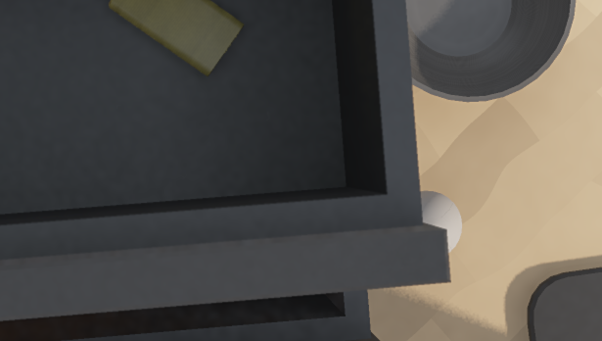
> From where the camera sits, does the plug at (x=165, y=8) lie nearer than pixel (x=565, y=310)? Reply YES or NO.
YES
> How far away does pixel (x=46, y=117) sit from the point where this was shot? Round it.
0.38 m
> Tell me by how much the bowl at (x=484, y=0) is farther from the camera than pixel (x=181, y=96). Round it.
0.36 m
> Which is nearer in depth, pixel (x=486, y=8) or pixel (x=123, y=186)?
pixel (x=123, y=186)
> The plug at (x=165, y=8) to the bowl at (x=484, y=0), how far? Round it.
0.40 m
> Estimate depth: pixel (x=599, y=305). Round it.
0.74 m
